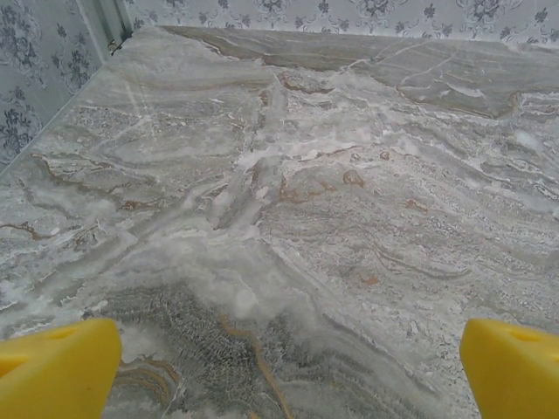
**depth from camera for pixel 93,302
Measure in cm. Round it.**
17 centimeters

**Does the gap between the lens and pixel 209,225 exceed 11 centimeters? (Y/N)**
Y

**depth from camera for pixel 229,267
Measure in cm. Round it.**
19 centimeters

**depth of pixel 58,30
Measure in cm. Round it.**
36 centimeters

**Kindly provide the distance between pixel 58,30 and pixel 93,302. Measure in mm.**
329 millimeters

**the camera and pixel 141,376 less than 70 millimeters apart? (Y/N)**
N

